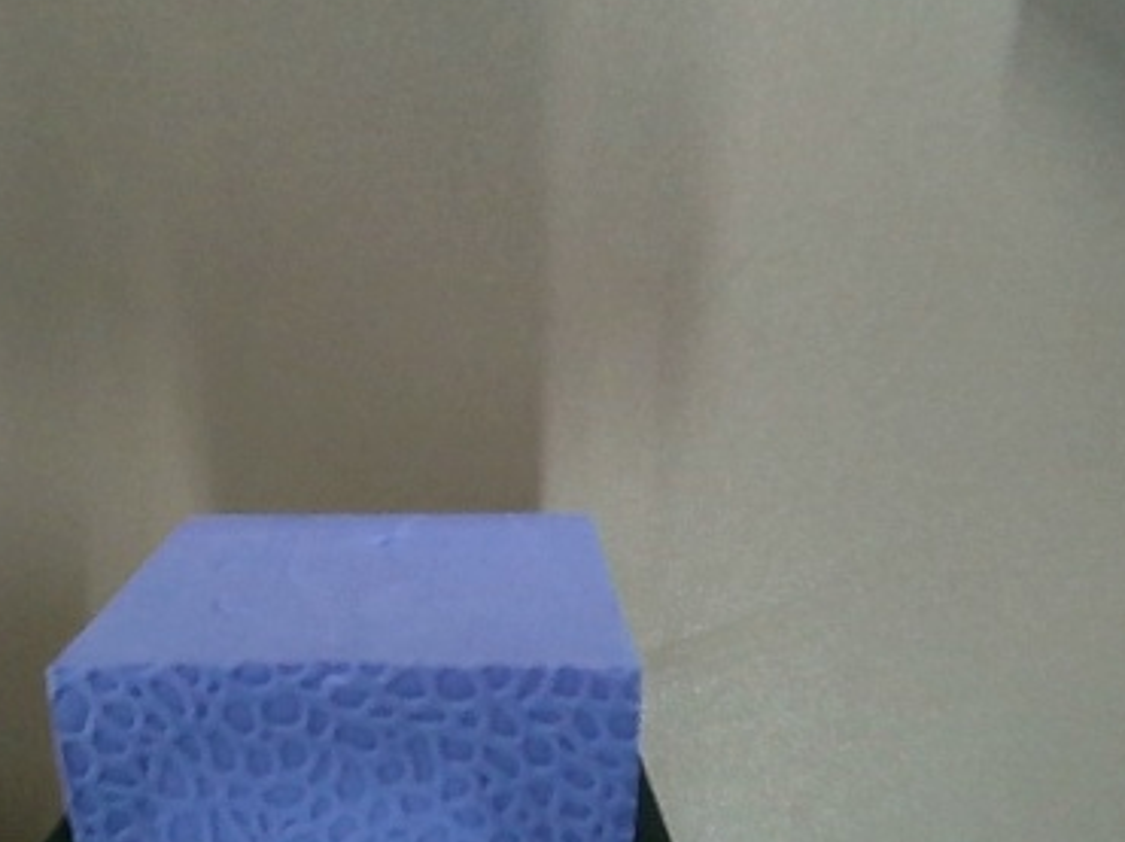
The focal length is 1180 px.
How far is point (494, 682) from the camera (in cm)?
12.3
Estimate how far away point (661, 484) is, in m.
0.23
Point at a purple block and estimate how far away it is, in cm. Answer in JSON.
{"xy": [348, 737], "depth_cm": 12.5}
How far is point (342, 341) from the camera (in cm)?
22.9
